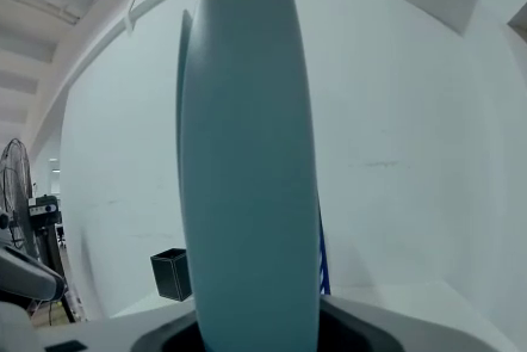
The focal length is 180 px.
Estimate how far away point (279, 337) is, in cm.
6.1
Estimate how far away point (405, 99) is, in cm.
34.8
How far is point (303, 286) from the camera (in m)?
0.06
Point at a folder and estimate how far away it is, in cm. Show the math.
Position in the image: (248, 214)
Edge pixels: (182, 220), (318, 209)
Size in pixels = sqrt((318 - 182)**2 + (220 - 209)**2) = 136 px
True size ~ 4.8 cm
Depth = focal length * true size / size in pixels = 180 * 4.8 / 136 = 6.4 cm
